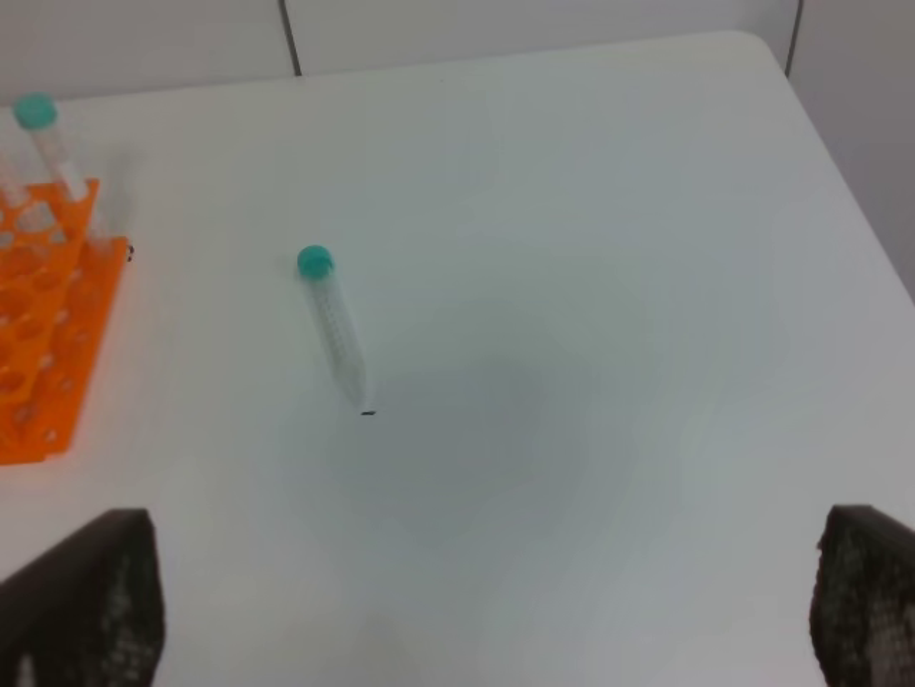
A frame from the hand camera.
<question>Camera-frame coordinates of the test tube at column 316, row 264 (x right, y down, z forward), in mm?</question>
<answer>(-88, -49, 532)</answer>
